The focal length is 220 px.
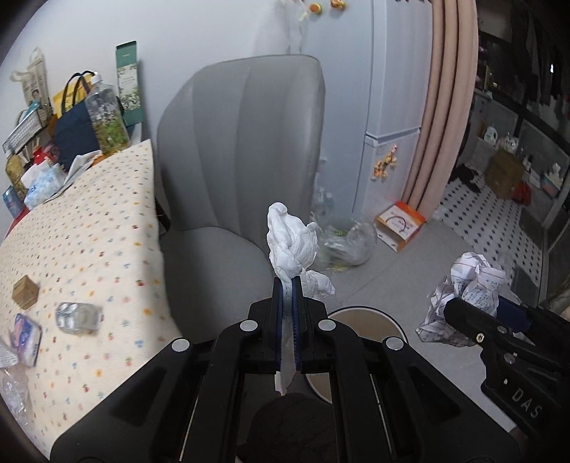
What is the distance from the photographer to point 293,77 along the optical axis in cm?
31.2

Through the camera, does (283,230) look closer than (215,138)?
Yes

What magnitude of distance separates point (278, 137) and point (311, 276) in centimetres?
29.4

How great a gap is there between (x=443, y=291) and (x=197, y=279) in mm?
511

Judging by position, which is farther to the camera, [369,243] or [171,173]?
[369,243]

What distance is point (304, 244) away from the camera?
0.133 m

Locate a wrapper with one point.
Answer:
(25, 338)

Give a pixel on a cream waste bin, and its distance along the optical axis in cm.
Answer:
(385,316), 43.4 cm

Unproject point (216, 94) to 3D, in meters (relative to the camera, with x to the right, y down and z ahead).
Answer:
(-0.164, -0.321, 0.439)

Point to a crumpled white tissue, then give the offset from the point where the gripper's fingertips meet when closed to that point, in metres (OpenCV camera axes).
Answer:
[292,245], offset (0.005, -0.024, -0.003)

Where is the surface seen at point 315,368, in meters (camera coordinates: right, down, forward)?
(0.011, 0.049, 0.065)

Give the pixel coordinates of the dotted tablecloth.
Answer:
(93,221)

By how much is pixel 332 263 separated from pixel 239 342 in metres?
0.934

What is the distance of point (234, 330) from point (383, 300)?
3.187 feet

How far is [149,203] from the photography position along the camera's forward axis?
0.910 feet

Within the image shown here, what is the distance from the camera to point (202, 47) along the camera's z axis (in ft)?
2.104

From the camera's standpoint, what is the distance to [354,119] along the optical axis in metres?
0.758

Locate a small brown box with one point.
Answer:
(25, 291)

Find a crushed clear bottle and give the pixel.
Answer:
(76, 317)

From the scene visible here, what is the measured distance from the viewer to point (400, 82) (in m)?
0.609

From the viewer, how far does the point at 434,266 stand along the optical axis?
97.1cm

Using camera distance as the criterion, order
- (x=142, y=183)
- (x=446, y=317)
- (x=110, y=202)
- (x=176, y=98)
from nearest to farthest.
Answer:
(x=446, y=317), (x=110, y=202), (x=142, y=183), (x=176, y=98)

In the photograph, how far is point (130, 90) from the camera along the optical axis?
553mm
